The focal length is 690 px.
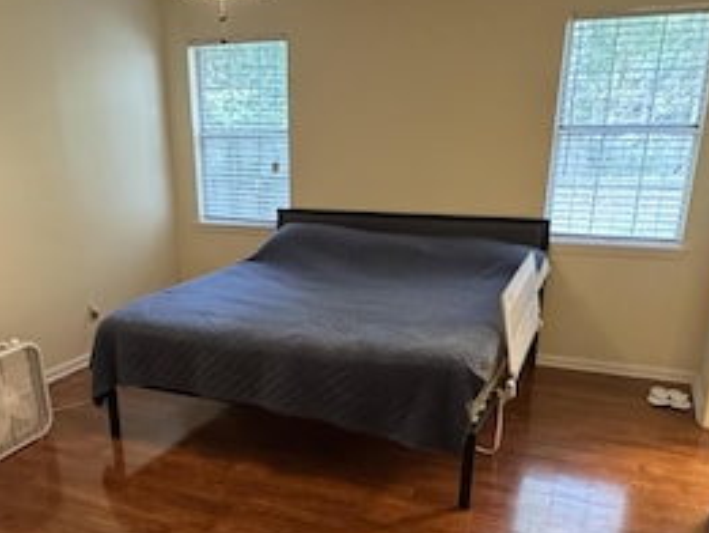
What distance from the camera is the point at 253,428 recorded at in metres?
3.42

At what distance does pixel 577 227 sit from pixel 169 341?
103 inches

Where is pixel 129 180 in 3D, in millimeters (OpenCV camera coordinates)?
(-1548, -535, 4764)

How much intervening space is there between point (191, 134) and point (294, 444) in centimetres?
278

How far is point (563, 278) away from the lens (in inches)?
175

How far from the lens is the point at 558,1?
424 cm

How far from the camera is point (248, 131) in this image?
201 inches

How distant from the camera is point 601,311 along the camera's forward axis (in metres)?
4.39

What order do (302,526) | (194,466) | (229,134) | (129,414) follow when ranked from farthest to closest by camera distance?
(229,134) → (129,414) → (194,466) → (302,526)

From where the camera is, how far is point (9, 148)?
3.80 metres

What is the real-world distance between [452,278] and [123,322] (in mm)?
1811

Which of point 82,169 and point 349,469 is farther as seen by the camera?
point 82,169

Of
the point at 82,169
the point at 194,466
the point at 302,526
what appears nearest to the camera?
the point at 302,526

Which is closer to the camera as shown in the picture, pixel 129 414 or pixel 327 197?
pixel 129 414

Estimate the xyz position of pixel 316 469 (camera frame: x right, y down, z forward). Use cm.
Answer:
(-18, 93, 302)

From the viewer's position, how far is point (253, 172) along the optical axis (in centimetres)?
514

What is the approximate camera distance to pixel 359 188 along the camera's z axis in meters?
4.83

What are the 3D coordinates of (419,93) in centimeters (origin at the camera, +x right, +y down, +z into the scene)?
(37, -100, 459)

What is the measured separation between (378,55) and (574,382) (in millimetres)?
2333

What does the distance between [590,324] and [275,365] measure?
7.67ft

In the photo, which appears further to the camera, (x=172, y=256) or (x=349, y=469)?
(x=172, y=256)

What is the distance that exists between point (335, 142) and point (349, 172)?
0.21m

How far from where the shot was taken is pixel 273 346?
292cm
